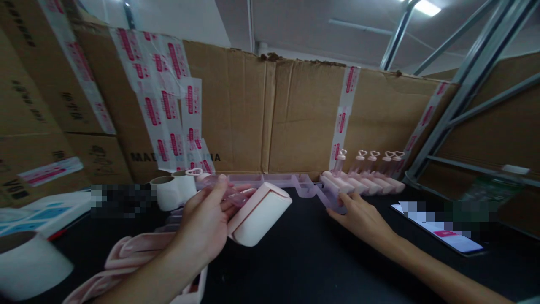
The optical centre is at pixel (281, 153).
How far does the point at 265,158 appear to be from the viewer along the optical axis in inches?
18.19

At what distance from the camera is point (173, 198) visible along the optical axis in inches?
12.82

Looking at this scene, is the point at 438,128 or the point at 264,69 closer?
the point at 264,69

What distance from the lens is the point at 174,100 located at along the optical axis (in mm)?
337

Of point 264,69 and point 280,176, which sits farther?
point 280,176

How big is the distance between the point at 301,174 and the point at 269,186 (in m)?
0.32

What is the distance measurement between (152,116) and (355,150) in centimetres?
64.0

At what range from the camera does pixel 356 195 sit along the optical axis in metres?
0.34

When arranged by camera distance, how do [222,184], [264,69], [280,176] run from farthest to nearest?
[280,176], [264,69], [222,184]

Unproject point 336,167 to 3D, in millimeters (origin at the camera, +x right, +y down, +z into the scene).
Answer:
(188, 62, 470)

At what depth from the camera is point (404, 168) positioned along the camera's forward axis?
0.61 metres

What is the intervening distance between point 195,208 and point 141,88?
0.38 m

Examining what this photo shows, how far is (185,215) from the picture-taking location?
0.600ft

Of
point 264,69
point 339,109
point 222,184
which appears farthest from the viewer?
point 339,109

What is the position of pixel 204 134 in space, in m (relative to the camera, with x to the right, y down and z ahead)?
(-0.220, -0.071, 0.391)

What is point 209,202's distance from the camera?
0.19m

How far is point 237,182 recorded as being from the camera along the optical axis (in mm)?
483

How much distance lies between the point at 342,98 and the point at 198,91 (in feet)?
1.30

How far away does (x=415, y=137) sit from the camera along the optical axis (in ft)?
1.80

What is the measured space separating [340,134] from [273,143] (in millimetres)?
239

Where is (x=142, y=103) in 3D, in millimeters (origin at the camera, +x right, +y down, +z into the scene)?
(-336, -160, 332)

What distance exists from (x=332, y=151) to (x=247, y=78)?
396mm
